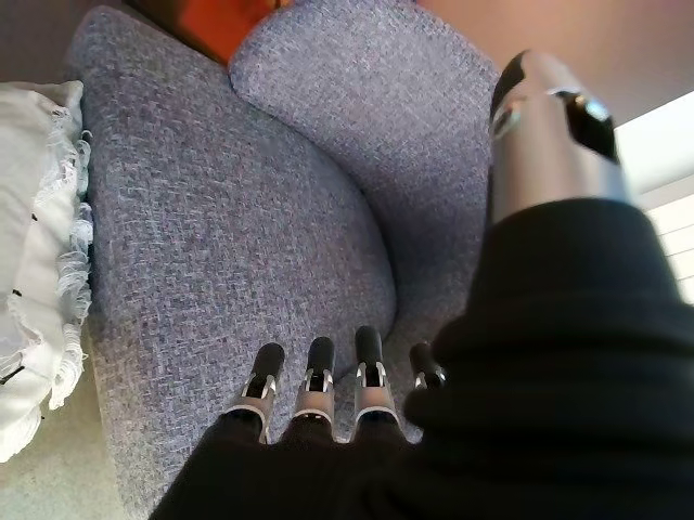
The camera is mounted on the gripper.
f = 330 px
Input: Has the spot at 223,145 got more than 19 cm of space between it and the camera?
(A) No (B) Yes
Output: (B)
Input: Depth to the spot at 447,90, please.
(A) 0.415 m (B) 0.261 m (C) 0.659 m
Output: (C)
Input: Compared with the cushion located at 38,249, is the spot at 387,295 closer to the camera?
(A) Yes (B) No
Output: (B)
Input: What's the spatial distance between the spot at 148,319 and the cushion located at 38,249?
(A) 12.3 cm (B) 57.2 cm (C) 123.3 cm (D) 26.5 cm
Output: (A)
